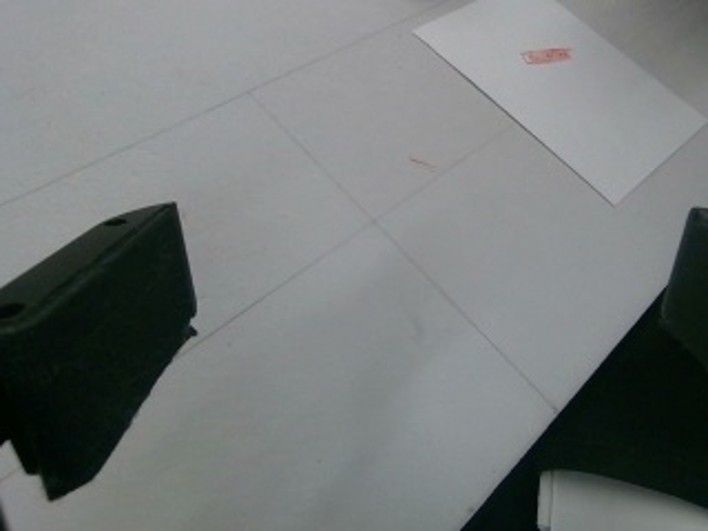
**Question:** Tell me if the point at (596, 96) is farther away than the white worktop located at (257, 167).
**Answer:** yes

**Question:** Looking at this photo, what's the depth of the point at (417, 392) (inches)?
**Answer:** 7.0in

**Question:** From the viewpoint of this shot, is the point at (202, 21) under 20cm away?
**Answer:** no

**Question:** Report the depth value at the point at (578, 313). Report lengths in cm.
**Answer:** 20.0cm

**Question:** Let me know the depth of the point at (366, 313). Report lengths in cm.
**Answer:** 19.1cm

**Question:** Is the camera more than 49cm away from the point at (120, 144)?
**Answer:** no

